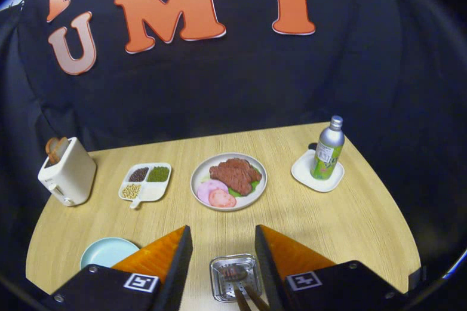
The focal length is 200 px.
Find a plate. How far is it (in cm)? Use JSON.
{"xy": [201, 175], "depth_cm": 56.9}
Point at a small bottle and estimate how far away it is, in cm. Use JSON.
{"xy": [331, 137], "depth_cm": 38.9}
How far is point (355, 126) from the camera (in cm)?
73.0
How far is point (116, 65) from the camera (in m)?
0.577
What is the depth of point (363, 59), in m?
0.511
